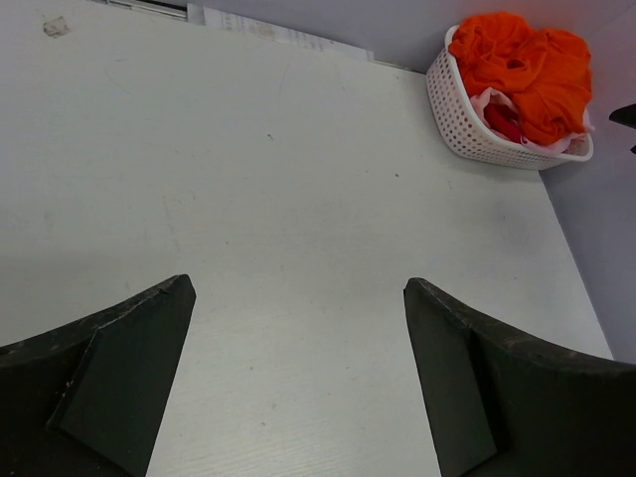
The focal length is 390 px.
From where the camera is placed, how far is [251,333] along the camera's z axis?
0.417 meters

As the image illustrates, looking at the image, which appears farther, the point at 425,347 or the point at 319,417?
the point at 319,417

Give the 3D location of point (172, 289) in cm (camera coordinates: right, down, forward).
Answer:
(-4.7, 1.6, 13.2)

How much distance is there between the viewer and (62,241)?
0.365 metres

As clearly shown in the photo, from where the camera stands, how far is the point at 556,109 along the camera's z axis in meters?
0.610

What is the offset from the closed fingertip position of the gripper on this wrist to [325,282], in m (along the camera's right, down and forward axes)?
(0.023, 0.033, 0.329)

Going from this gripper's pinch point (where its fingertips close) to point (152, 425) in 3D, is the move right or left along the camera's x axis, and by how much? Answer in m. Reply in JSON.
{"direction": "left", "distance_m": 0.042}

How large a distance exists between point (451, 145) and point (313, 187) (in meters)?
0.295

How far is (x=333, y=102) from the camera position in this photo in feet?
1.936

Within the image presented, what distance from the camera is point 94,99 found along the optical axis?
0.425 metres

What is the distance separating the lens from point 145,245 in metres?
0.398

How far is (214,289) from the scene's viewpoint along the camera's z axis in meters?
0.415

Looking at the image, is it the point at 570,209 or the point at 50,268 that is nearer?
the point at 50,268

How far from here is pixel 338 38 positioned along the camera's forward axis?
65.6cm

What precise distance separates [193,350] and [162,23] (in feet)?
1.357

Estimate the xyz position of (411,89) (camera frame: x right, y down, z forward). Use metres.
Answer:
(0.180, -0.270, 0.690)

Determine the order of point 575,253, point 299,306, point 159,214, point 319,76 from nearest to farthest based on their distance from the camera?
point 159,214 < point 299,306 < point 319,76 < point 575,253

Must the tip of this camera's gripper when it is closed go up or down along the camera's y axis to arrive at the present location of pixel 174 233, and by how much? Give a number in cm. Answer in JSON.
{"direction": "up", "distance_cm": 2.7}

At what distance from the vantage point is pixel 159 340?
120 millimetres

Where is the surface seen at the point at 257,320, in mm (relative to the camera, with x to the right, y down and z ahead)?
(-57, 85, 425)

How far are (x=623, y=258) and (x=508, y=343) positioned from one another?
32.92 inches

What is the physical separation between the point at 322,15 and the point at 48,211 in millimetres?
487

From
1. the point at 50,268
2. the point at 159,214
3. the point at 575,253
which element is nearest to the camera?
the point at 50,268

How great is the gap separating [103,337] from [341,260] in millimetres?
421

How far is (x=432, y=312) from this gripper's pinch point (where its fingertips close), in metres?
0.054

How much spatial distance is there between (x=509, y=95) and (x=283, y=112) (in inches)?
14.55

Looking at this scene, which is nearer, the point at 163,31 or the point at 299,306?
the point at 299,306
